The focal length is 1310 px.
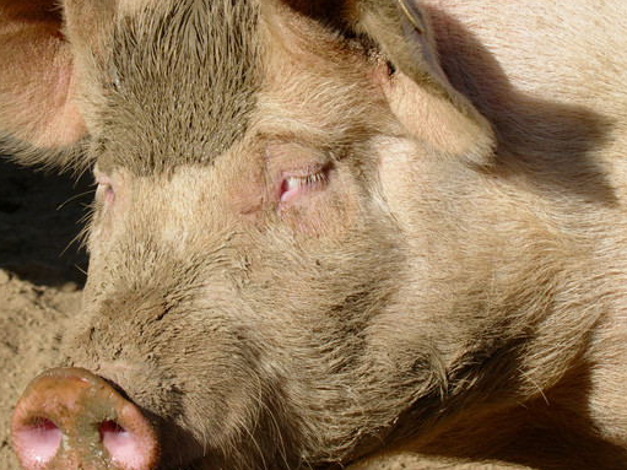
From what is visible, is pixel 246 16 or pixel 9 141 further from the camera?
pixel 9 141

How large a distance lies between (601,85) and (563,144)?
0.12 meters

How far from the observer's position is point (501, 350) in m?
2.42

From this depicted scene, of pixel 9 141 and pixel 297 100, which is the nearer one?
pixel 297 100

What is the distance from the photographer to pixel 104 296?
7.83 ft

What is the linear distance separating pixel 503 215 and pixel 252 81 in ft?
1.66

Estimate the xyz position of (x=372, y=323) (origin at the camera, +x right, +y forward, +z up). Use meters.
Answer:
(0.11, 2.35, -0.16)

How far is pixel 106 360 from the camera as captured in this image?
2.26 meters

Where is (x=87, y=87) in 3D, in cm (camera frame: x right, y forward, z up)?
(-44, 256, 29)

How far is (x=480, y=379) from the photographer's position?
8.01 ft

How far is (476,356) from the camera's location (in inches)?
94.4

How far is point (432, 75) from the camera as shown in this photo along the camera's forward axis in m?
1.98

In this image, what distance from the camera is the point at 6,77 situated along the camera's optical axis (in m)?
2.89

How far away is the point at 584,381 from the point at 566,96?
57cm

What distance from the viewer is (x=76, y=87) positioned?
2.78 m

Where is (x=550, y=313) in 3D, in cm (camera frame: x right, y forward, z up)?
(43, 238, -14)

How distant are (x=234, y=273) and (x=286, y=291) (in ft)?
0.32

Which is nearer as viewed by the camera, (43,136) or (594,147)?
(594,147)

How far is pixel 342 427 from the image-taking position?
241cm

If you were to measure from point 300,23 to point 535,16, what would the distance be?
425 millimetres

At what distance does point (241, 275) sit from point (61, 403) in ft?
1.23
